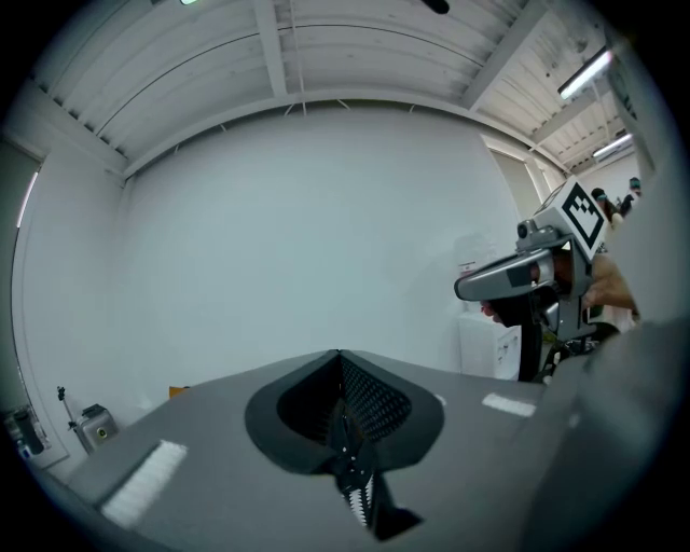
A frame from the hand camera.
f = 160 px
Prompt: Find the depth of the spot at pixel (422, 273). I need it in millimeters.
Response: 1029 millimeters, roughly.

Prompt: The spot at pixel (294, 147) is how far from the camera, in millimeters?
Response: The spot at pixel (294, 147) sits about 1074 millimeters away.

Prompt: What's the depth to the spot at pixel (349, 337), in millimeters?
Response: It's roughly 943 millimeters from the lens.

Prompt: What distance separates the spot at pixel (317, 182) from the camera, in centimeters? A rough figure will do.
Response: Its depth is about 105 centimeters.

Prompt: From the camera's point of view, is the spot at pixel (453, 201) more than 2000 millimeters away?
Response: nope

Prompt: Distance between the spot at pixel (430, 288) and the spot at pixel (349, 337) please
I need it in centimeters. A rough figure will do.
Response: They're about 63 centimeters apart.

